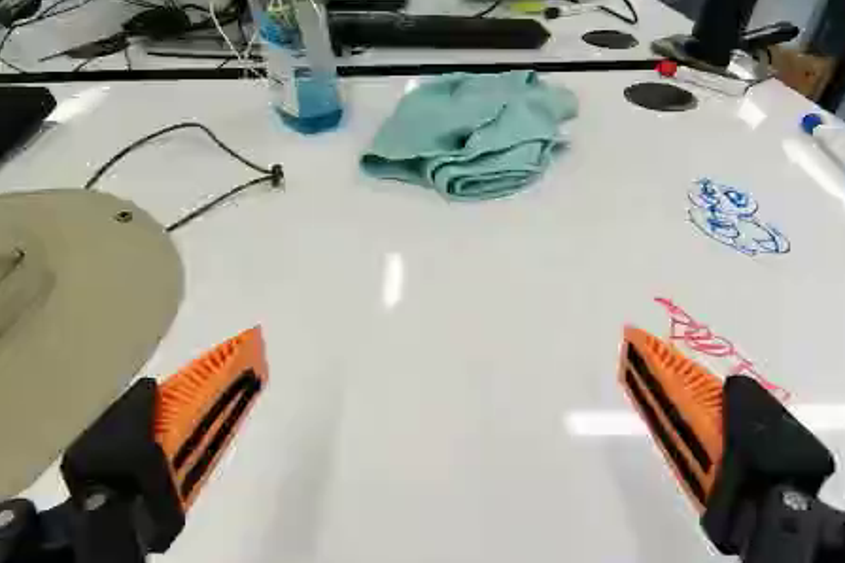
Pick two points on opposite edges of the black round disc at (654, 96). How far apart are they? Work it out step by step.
Real span ≈ 8.8 cm
Edges: (624, 96), (692, 96)
Span in pixels = 692 − 624 = 68 px
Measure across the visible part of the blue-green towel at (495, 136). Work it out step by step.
Real span ≈ 18.5 cm
Edges: (377, 136), (560, 136)
Span in pixels = 560 − 377 = 183 px
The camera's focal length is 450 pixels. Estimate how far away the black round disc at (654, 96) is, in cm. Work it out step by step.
Depth = focal length × real span / span in pixels = 450 × 8.8 / 68 = 58.2 cm
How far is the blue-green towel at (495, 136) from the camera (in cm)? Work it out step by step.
Depth = focal length × real span / span in pixels = 450 × 18.5 / 183 = 45.5 cm
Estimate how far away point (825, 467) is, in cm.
10.4
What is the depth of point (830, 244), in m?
0.36
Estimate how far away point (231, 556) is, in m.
0.19
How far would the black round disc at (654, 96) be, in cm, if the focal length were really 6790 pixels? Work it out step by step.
Depth = focal length × real span / span in pixels = 6790 × 8.8 / 68 = 878.7 cm
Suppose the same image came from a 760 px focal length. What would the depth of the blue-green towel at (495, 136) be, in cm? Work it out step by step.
Depth = focal length × real span / span in pixels = 760 × 18.5 / 183 = 76.8 cm
